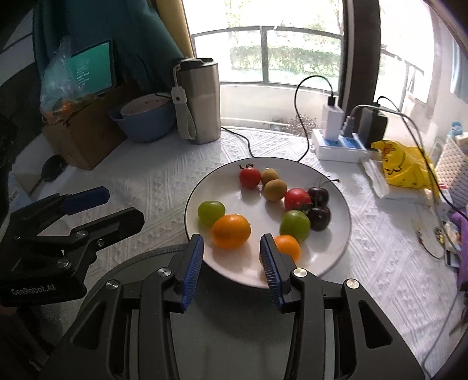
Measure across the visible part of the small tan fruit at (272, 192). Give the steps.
Real size ≈ 2.8 cm
Edge pixels: (269, 200), (280, 179)
Apparent size = √((280 - 269)² + (200 - 179)²) = 24 px
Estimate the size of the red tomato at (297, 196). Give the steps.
Real size ≈ 2.9 cm
Edge pixels: (284, 204), (307, 192)
Apparent size = √((307 - 284)² + (204 - 192)²) = 26 px
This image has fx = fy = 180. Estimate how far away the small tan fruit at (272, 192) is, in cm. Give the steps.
Distance = focal length · real size / apparent size = 180 · 2.8 / 24 = 21.0 cm
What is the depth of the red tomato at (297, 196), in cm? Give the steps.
Distance = focal length · real size / apparent size = 180 · 2.9 / 26 = 20.1 cm
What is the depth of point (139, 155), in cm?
33.3
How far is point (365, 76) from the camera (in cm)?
23.1
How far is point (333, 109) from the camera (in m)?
0.24
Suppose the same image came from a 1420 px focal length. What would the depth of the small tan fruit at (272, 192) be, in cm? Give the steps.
Distance = focal length · real size / apparent size = 1420 · 2.8 / 24 = 165.7 cm
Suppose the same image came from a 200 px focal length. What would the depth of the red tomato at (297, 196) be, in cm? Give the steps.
Distance = focal length · real size / apparent size = 200 · 2.9 / 26 = 22.3 cm
